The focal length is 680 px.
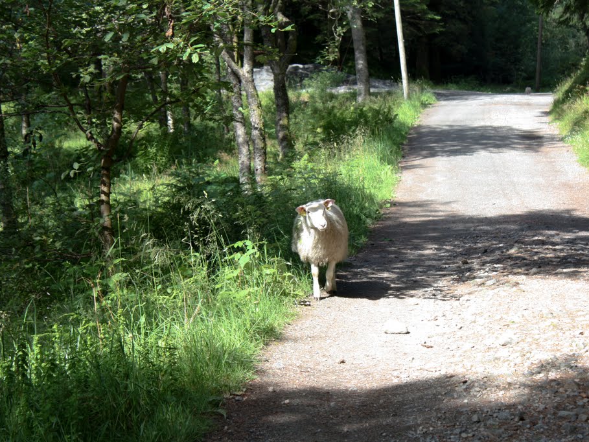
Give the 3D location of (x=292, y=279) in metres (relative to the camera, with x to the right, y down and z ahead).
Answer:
(-0.02, 0.75, 8.64)

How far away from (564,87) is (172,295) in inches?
1040

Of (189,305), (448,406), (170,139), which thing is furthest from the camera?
(170,139)

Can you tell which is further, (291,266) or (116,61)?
(291,266)

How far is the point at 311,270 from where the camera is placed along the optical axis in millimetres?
8943

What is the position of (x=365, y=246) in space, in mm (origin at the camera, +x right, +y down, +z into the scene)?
(1166, 422, 11193)

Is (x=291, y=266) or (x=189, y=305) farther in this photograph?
(x=291, y=266)

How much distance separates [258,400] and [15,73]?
5.04m

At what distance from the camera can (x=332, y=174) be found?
1364 centimetres

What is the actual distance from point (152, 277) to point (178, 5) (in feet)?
9.80

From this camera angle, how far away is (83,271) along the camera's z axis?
795 cm

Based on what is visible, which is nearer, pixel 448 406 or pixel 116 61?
pixel 448 406

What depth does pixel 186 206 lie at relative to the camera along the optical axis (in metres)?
8.45

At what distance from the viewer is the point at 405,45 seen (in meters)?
52.7

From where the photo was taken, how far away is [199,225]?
31.4 feet

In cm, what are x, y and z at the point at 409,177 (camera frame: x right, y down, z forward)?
(300, -112, 1759)

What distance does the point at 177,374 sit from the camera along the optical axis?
17.9 ft

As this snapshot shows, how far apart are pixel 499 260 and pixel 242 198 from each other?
3.80 m

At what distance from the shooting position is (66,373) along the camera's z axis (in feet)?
16.3

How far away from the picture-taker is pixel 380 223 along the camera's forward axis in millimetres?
12881

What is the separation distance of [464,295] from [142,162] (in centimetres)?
1809

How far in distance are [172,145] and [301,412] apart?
792 inches

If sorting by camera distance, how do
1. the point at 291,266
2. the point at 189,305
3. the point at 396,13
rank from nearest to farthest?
the point at 189,305, the point at 291,266, the point at 396,13
